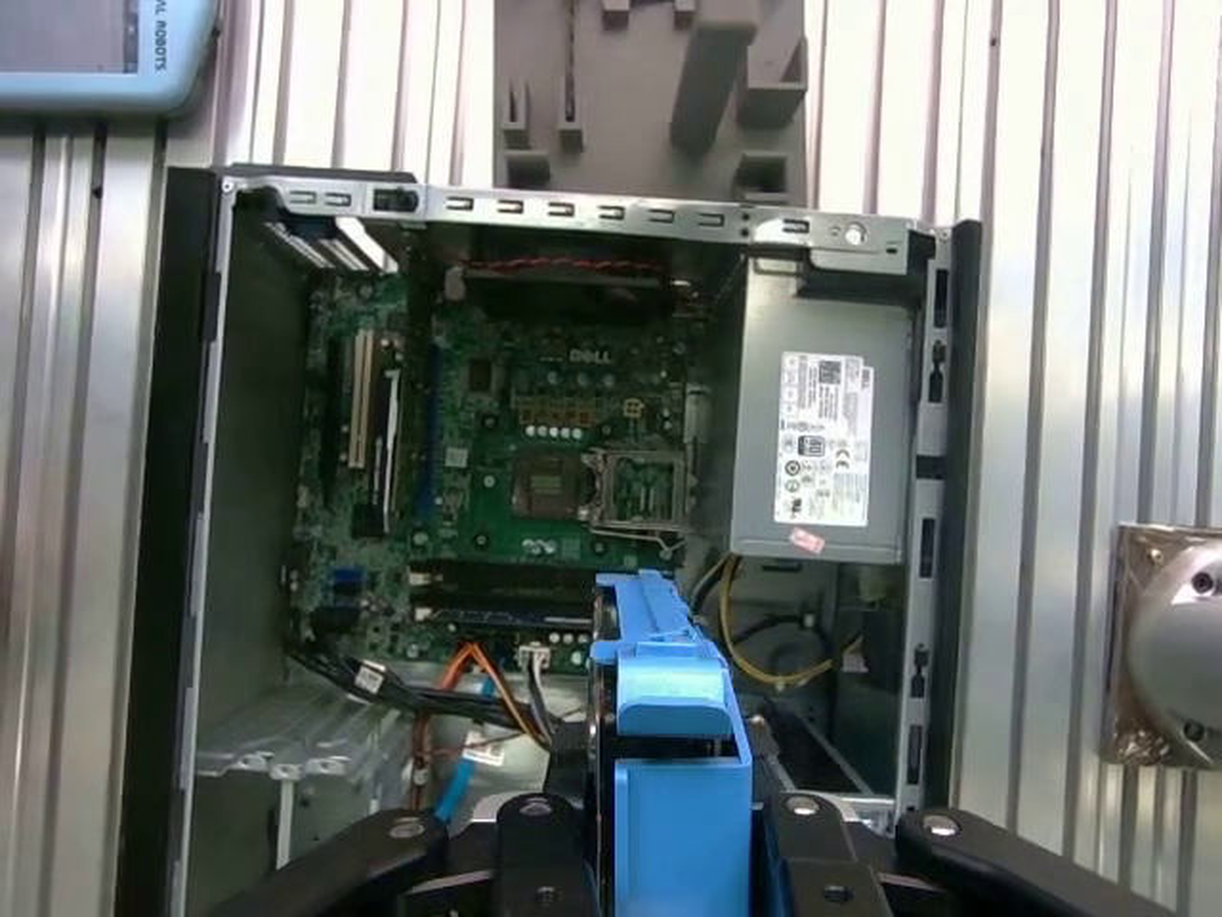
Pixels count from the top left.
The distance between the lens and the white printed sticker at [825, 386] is 34.5 centimeters.
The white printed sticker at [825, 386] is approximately 4.2 centimeters in width.
